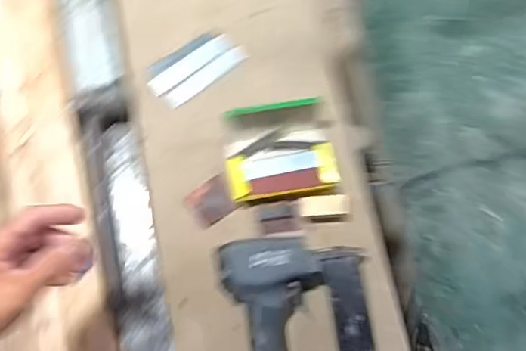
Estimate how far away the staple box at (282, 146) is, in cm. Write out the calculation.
Edges: (224, 172), (335, 156)
Real size: about 14.2 cm
Apparent size = sqrt((335 - 224)^2 + (172 - 156)^2) = 112 px
Focal length: about 520 px
Distance = focal length * real size / apparent size = 520 * 14.2 / 112 = 65.9 cm
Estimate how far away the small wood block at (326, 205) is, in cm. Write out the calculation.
Edges: (298, 207), (349, 204)
Real size: about 6.3 cm
Apparent size = sqrt((349 - 298)^2 + (207 - 204)^2) = 51 px
Distance = focal length * real size / apparent size = 520 * 6.3 / 51 = 64.2 cm
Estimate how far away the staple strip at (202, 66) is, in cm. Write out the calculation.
Edges: (153, 94), (230, 39)
Real size: about 13.0 cm
Apparent size = sqrt((230 - 153)^2 + (94 - 39)^2) = 95 px
Distance = focal length * real size / apparent size = 520 * 13.0 / 95 = 71.2 cm
